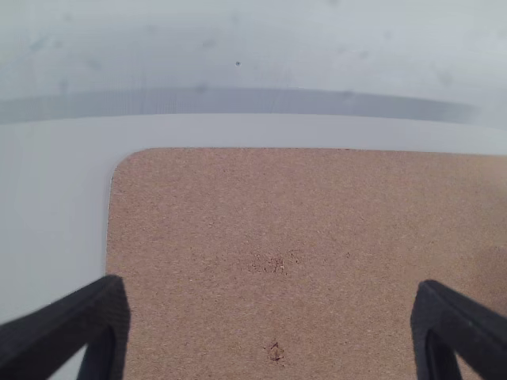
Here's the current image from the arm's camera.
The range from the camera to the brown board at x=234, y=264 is 326 millimeters.
